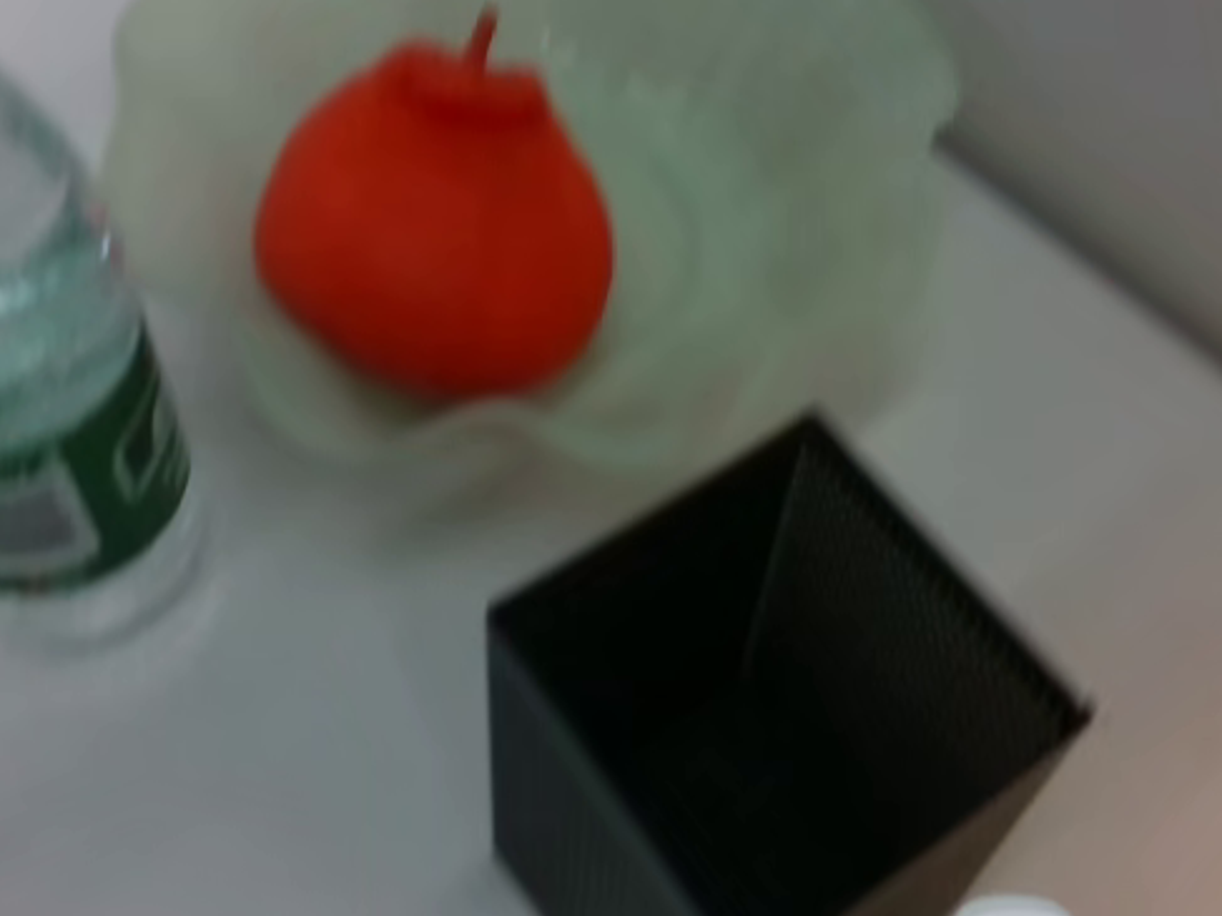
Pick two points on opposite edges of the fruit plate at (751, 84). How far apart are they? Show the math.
True span ≈ 20.6 cm
Edge pixels: (118, 104), (937, 207)
Span in pixels = √((937 − 118)² + (207 − 104)²) = 825 px
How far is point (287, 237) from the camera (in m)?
0.361
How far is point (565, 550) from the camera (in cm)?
37.6
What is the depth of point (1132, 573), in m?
0.384
